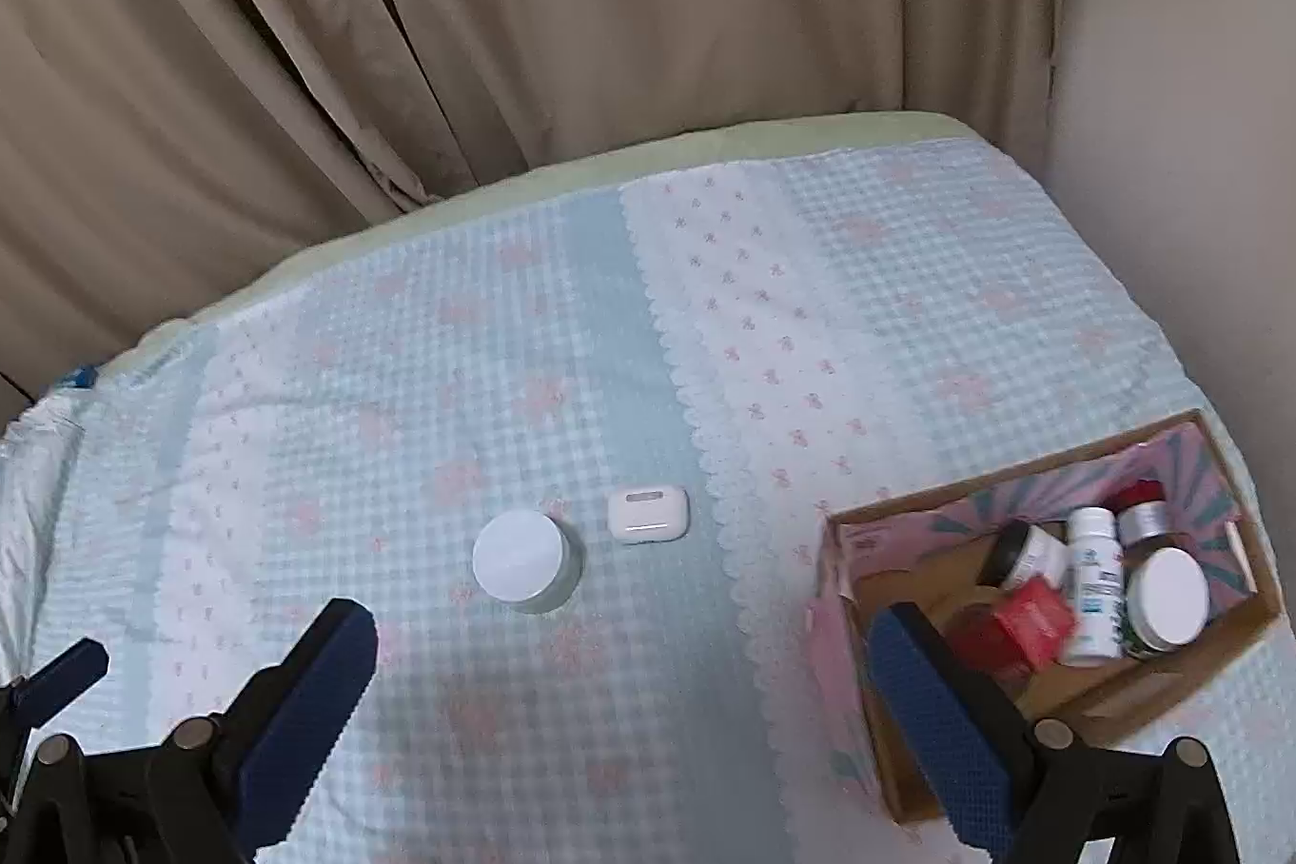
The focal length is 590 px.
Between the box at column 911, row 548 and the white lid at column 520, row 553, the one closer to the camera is the box.
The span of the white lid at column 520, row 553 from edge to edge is 67 mm.
